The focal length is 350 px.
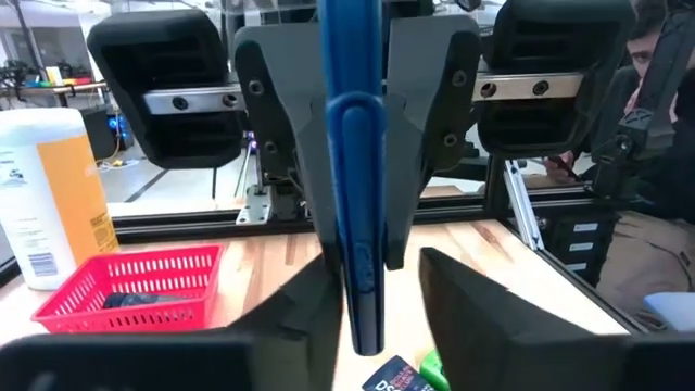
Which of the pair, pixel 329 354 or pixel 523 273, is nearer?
pixel 329 354

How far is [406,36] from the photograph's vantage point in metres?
0.112

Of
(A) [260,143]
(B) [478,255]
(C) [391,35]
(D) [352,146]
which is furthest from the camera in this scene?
(B) [478,255]

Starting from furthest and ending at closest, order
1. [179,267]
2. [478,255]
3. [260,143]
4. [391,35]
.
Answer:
[478,255]
[179,267]
[260,143]
[391,35]

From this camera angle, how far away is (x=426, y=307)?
0.323 ft

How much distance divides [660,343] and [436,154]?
108 mm

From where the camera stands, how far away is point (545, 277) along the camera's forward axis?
1.490 feet

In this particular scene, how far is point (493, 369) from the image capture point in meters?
0.063

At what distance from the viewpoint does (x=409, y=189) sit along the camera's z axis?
86 mm

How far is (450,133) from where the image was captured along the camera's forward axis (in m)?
0.133

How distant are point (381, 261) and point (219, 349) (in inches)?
1.99

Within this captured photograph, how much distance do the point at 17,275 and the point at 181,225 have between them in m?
0.204

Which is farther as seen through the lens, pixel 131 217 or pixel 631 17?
pixel 131 217

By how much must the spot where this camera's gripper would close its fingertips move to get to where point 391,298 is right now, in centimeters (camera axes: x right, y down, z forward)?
(3.9, 9.9, 31.0)

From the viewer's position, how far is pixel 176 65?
13.7cm

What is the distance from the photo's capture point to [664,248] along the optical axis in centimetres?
93.3

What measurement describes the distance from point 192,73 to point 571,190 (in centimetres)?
71.1

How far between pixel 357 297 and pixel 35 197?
461 mm

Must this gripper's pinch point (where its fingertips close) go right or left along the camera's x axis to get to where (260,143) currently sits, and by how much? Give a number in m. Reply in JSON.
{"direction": "left", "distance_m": 0.045}

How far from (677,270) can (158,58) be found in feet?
3.936

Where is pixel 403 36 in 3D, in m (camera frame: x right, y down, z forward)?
(0.017, -0.052, 0.112)

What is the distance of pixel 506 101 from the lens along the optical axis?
0.148 metres

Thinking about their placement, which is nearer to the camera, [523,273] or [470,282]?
[470,282]

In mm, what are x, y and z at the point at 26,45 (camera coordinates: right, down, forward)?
(-2805, -1331, 3022)

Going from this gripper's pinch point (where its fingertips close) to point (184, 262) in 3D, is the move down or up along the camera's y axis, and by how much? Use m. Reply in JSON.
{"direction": "down", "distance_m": 0.058}

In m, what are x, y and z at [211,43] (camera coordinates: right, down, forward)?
(-0.052, -0.058, 0.132)

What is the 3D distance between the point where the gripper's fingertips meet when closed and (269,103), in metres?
0.066
